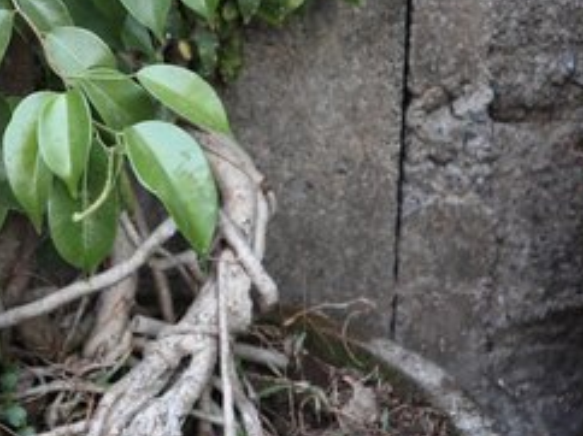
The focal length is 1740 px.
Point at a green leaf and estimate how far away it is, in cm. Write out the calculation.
Location: (27, 157)
Edge pixels: (25, 97), (34, 225)
Size in pixels = √((34 - 25)² + (225 - 97)²) = 128 px
Real size ≈ 6.4 cm
Depth = focal length · real size / size in pixels = 1740 · 6.4 / 128 = 87.0 cm
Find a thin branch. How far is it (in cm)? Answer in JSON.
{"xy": [87, 285], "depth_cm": 112.4}
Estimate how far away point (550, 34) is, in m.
1.253
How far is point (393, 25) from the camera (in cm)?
125.6
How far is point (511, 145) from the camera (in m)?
1.271
